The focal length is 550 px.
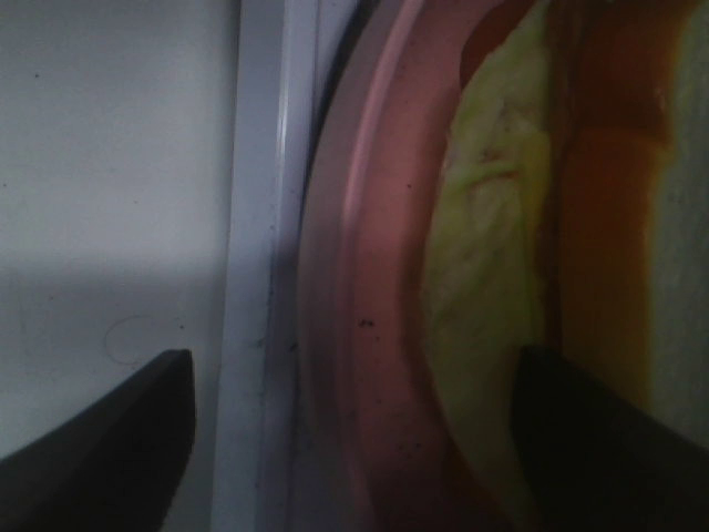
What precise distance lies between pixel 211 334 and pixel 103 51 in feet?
0.282

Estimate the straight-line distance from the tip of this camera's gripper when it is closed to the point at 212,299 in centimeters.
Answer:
6.9

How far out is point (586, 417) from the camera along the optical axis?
0.090 meters

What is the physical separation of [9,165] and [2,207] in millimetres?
11

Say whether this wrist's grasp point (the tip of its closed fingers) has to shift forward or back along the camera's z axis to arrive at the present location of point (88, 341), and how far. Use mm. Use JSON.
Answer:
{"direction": "forward", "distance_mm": 34}

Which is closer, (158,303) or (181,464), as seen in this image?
(181,464)

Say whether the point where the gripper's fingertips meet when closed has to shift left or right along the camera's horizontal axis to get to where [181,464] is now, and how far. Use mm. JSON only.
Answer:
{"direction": "left", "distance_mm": 34}

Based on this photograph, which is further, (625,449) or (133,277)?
(133,277)

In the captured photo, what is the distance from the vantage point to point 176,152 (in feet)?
0.534

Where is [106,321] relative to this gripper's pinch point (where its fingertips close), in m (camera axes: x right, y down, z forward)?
(-0.070, -0.009, 0.036)

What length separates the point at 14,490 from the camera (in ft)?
0.221

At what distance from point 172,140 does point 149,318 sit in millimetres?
53

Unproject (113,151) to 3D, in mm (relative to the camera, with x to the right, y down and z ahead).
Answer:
(-66, -26, 154)

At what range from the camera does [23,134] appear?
0.467 feet

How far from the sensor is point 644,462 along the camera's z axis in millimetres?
75

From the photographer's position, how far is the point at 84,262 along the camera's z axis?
153 mm

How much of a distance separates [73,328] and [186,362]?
0.059 m

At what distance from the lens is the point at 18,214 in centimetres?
14.3

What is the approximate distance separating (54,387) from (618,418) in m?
0.138

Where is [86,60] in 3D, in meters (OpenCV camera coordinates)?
(-0.071, -0.049, 0.149)

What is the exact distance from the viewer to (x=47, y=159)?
0.146 meters

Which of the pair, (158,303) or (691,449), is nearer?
(691,449)

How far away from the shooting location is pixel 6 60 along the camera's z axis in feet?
0.456

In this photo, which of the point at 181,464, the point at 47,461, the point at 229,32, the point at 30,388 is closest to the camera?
the point at 47,461

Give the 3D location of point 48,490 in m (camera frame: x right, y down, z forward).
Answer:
(-0.037, 0.030, 0.067)

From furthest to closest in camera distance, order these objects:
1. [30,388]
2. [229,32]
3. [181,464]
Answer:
1. [229,32]
2. [30,388]
3. [181,464]
